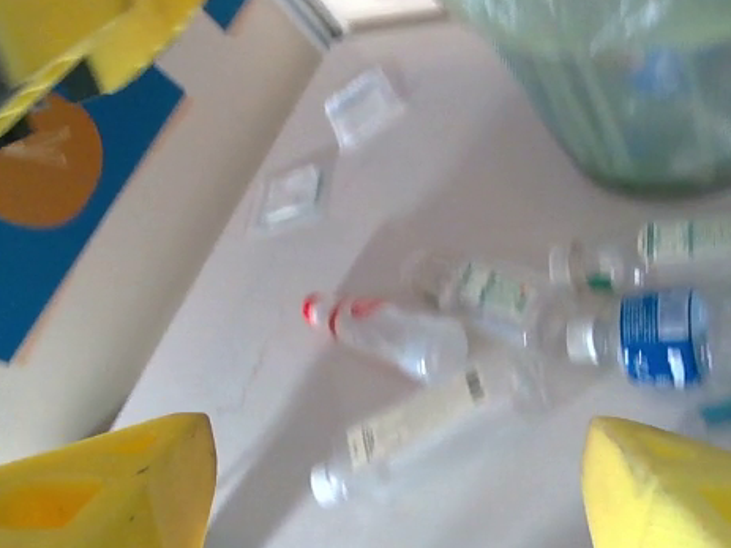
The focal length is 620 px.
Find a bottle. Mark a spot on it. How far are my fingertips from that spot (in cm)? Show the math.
Where the fingertips would meet: at (398, 444), depth: about 9.4 cm
Bottle: at (422, 345), depth: about 50.8 cm
Ahead = object depth - fingertip depth = 50.8 - 9.4 = 41.4 cm
Right of the fingertips: about 2.5 cm
Down from the fingertips: about 6.6 cm
Straight-line distance = sqrt(ahead^2 + right^2 + down^2) = sqrt(41.4^2 + 2.5^2 + 6.6^2) = 42.0 cm
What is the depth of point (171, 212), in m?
0.866
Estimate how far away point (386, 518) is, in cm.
50.8
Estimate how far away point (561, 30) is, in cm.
34.9
